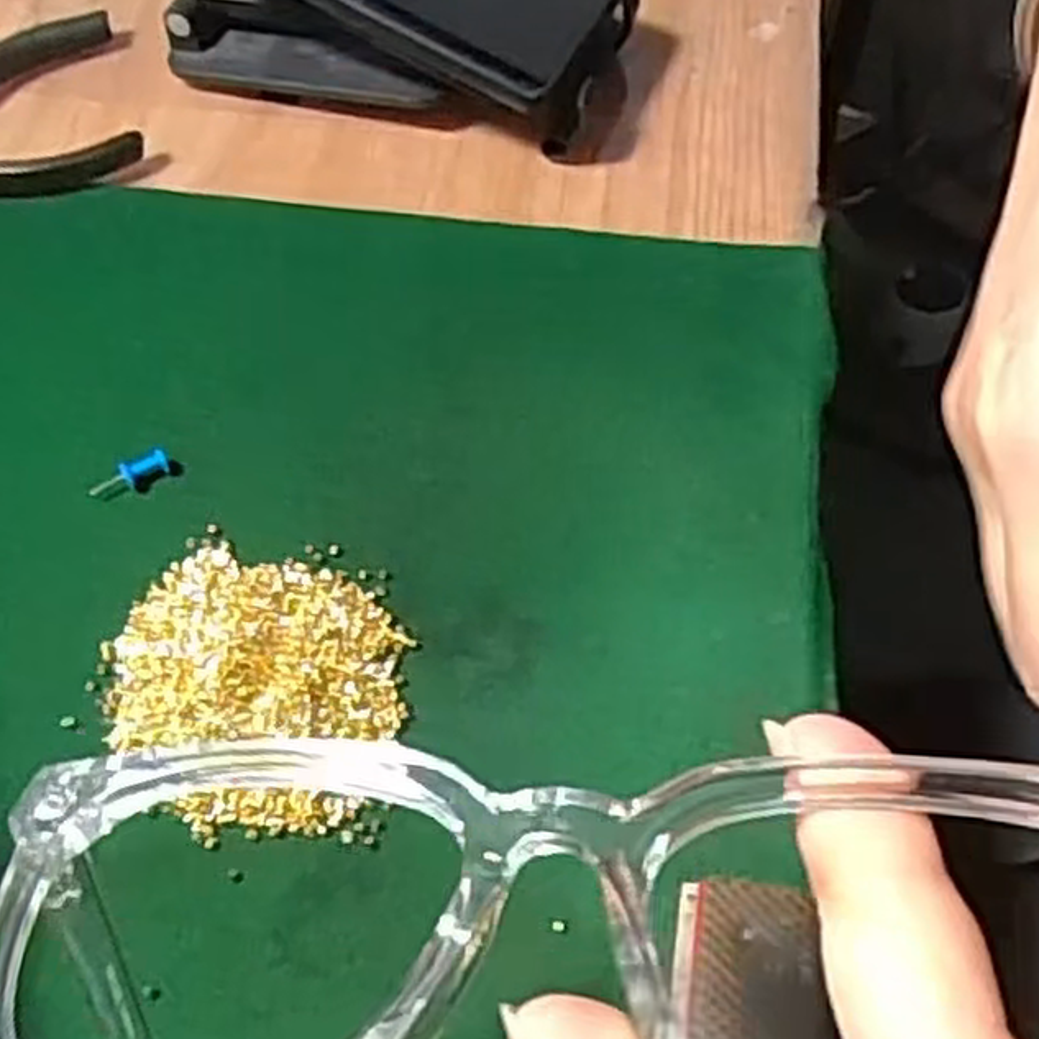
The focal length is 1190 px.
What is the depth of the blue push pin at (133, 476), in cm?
33.1
